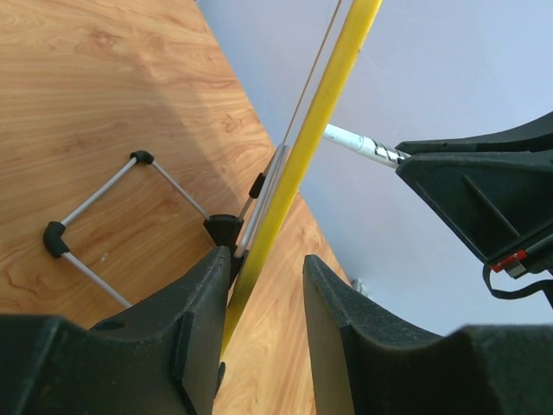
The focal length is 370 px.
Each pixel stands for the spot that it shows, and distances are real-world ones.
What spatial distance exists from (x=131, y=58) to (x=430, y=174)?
372 mm

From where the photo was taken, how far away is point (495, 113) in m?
0.70

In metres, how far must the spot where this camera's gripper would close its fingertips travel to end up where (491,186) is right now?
0.14

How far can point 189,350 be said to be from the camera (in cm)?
7.4

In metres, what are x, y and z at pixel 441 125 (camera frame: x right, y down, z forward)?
(0.320, -0.159, 0.734)

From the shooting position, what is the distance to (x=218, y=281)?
11.3 cm

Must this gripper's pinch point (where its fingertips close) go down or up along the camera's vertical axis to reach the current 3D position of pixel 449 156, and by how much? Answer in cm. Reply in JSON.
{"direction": "up", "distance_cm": 4.7}

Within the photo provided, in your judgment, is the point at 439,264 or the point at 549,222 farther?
the point at 439,264

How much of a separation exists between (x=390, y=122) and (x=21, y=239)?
68.2 centimetres

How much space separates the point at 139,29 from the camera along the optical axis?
470mm

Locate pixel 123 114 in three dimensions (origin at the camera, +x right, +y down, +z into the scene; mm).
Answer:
(-154, -93, 368)

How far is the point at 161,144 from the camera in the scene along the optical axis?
405mm

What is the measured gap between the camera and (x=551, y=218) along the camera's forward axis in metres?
0.20

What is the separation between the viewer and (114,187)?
0.32 meters

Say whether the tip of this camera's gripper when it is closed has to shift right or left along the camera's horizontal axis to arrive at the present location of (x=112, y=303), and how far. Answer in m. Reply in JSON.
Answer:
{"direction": "left", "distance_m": 0.114}

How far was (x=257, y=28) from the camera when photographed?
2.505ft

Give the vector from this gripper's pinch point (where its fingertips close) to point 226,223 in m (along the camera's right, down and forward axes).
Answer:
(-0.050, -0.002, 0.262)

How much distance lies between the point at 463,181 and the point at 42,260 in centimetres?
25.7

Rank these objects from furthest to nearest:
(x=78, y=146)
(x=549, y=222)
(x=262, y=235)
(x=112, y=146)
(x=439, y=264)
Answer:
(x=439, y=264) > (x=112, y=146) > (x=78, y=146) > (x=549, y=222) > (x=262, y=235)

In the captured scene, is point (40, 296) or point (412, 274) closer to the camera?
point (40, 296)

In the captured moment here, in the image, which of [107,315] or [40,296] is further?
[107,315]

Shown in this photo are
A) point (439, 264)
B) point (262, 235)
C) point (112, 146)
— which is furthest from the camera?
point (439, 264)

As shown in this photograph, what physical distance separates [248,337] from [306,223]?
35.7 centimetres

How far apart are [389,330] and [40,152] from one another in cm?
28.0

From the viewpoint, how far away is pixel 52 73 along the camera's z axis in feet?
1.01

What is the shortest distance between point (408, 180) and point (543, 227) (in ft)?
0.26

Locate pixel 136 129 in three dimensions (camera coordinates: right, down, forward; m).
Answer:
(-0.144, -0.080, 0.379)
